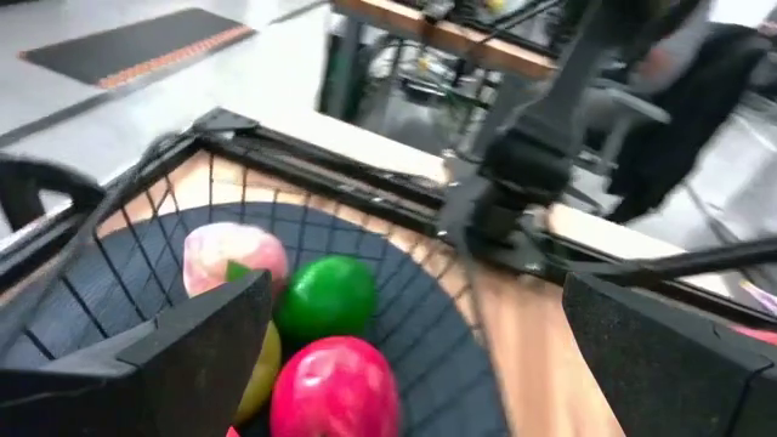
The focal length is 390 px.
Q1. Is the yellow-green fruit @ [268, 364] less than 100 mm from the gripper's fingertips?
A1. no

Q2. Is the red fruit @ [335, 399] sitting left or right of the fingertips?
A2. My answer: left.

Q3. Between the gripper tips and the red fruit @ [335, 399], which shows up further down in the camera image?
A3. In the camera image, the red fruit @ [335, 399] appears further down.

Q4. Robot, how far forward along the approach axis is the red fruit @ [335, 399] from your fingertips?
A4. Roughly 8.0 cm.

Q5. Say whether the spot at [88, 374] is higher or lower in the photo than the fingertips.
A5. In the photo, the spot at [88, 374] appears lower than the fingertips.

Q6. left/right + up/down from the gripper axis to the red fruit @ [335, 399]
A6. The gripper should go 4.2 cm to the left and 11.8 cm down.

